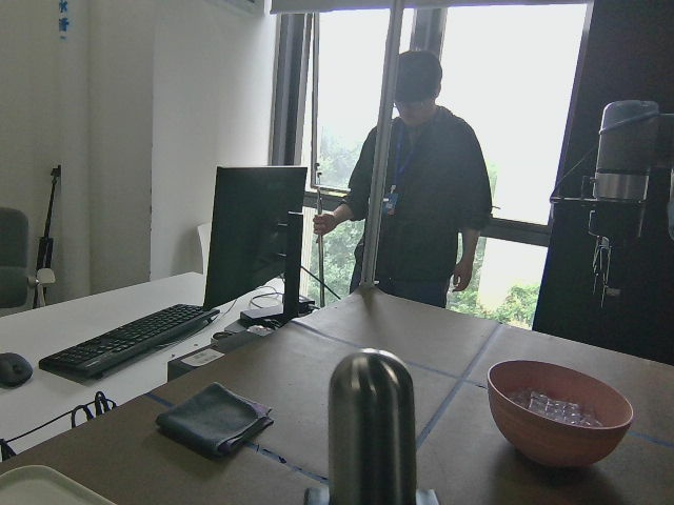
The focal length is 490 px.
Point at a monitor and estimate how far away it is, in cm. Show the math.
Location: (256, 226)
Endpoints: (252, 289), (259, 167)
Apparent size = sqrt((259 - 252)**2 + (289 - 167)**2) = 122 px
Actual size ~ 31.1 cm
Distance = focal length * actual size / apparent size = 490 * 31.1 / 122 = 124.9 cm
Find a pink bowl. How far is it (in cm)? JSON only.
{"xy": [551, 442], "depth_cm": 63.6}
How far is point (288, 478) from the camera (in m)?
0.62
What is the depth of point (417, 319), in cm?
125.5
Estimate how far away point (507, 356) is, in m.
1.08
